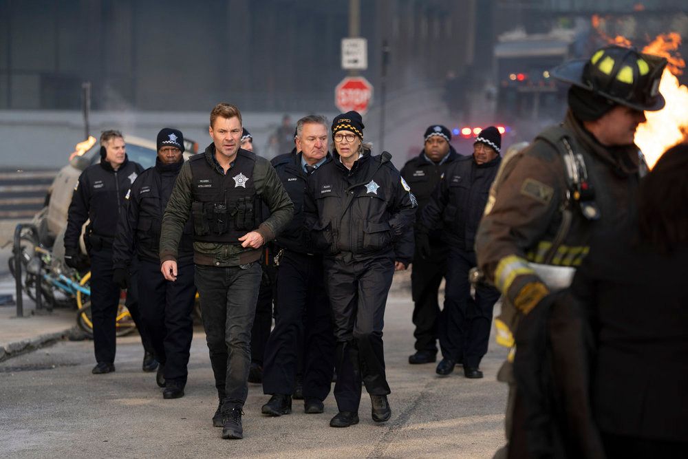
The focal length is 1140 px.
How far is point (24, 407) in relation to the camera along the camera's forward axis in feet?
25.4

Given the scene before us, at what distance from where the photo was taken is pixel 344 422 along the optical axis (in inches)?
285

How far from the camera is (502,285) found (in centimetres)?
368

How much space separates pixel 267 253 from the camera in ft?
27.7

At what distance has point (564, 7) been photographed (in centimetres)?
5919

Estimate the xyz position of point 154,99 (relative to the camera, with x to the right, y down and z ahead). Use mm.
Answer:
(-6315, -4332, 38125)

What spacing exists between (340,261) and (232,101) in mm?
32793

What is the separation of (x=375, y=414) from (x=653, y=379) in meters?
4.37

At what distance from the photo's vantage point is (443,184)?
9508 mm

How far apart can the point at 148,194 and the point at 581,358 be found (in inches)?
226

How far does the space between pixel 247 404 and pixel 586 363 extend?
515 centimetres

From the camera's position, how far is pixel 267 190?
7.24 m

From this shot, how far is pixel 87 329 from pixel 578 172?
7937 mm

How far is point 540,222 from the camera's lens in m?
3.78

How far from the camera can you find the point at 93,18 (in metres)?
36.7

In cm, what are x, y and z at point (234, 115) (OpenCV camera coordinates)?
(-69, -72, 717)

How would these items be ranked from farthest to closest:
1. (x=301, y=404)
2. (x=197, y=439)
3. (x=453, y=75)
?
(x=453, y=75), (x=301, y=404), (x=197, y=439)

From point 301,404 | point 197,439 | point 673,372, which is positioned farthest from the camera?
point 301,404

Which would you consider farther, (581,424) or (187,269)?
(187,269)

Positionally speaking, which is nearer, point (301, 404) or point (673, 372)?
point (673, 372)

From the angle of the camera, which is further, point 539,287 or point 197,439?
point 197,439

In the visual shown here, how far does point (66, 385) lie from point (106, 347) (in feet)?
2.25

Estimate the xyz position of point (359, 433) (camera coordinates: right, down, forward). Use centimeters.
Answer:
(10, 126, 710)
